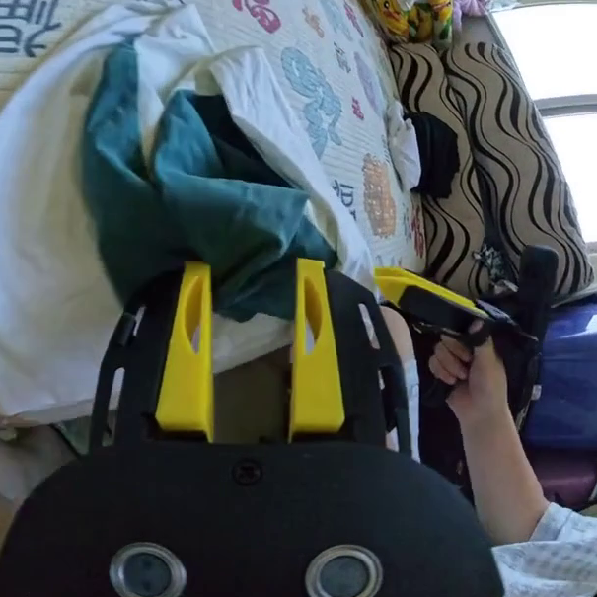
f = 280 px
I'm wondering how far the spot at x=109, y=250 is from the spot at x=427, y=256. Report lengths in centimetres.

Estimated: 108.3 cm.

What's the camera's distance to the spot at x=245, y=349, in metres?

0.267 m from the camera.

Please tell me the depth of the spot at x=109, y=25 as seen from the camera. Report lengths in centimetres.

Its depth is about 11.6 cm.

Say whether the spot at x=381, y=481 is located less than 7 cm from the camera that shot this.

Yes

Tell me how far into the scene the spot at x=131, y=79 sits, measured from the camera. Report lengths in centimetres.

I'd say 12.2 cm.

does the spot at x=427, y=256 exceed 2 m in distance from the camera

No

